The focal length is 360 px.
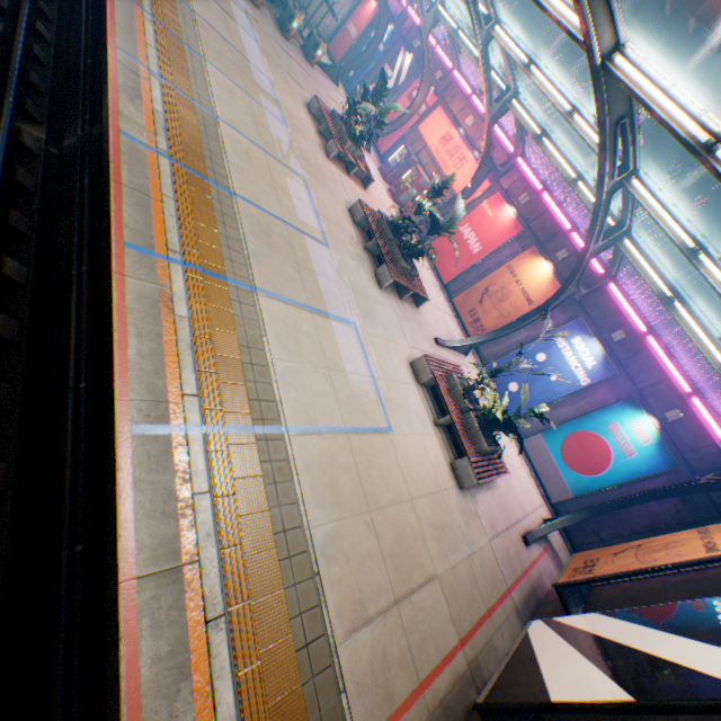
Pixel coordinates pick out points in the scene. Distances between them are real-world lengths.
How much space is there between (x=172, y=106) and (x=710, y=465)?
18631mm

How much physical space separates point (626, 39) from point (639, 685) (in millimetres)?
29336

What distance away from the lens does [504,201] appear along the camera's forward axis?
17.4 meters

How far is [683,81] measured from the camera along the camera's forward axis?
17.9 metres

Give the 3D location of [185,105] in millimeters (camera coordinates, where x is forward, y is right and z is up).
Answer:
(8859, -4305, 6271)

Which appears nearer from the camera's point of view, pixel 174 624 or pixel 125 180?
pixel 174 624

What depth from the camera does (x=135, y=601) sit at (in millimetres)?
3596

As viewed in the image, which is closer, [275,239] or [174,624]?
[174,624]

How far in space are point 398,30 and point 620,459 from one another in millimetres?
27278

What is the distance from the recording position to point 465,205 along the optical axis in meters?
18.5

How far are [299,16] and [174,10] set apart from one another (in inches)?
464

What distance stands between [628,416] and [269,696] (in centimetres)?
1425

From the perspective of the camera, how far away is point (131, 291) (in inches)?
207

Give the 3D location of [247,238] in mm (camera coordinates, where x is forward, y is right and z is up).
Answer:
(8023, -2520, 2720)

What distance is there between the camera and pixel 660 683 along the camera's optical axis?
3842 millimetres

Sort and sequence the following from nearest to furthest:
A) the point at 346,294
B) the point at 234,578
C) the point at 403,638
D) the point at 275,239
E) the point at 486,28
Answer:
the point at 234,578, the point at 403,638, the point at 275,239, the point at 346,294, the point at 486,28

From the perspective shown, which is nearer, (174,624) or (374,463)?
(174,624)

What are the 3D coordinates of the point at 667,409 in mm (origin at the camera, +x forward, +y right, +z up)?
(12609, 10738, -1714)

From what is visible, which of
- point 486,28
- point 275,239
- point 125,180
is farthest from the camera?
point 486,28

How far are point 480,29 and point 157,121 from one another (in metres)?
10.4

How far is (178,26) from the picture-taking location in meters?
10.8

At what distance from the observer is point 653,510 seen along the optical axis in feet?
40.9

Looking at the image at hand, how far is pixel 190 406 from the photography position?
16.6 ft
